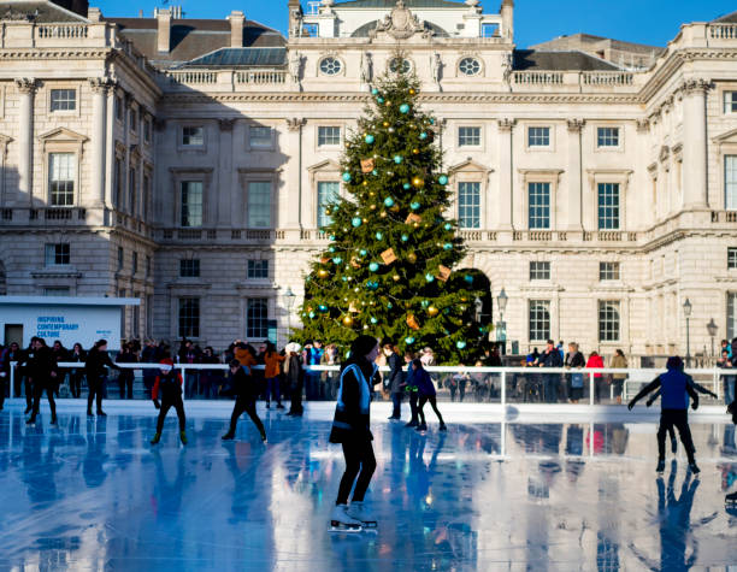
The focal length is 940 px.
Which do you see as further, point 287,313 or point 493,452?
point 287,313

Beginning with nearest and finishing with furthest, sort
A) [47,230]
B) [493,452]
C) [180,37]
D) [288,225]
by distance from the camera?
[493,452]
[47,230]
[288,225]
[180,37]

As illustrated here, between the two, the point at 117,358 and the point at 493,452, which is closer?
the point at 493,452

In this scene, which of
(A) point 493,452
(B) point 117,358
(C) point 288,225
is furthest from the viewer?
(C) point 288,225

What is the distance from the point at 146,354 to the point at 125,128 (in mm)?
20171

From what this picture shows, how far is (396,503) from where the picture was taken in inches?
441

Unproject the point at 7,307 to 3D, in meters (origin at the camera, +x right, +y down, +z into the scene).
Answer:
(-10.72, 0.64, 28.00)

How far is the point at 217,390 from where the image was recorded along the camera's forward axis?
84.6 feet

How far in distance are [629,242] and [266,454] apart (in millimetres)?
38609

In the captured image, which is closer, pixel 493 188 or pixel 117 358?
pixel 117 358

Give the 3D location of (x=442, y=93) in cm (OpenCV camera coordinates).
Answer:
(400, -1041, 5091)

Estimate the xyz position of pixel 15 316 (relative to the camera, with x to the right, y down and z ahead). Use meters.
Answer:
(-10.52, 0.90, 28.05)

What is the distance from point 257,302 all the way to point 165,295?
497 cm

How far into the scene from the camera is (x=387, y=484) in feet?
41.7

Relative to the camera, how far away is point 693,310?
1689 inches

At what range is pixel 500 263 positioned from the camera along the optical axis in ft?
166

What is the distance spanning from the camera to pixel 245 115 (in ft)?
170

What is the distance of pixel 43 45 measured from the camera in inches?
1727

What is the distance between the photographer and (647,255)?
5038 cm

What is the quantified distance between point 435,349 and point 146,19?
183ft

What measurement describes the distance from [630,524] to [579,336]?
4117 cm

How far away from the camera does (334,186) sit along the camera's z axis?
51.9 m

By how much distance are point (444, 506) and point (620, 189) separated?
141 feet
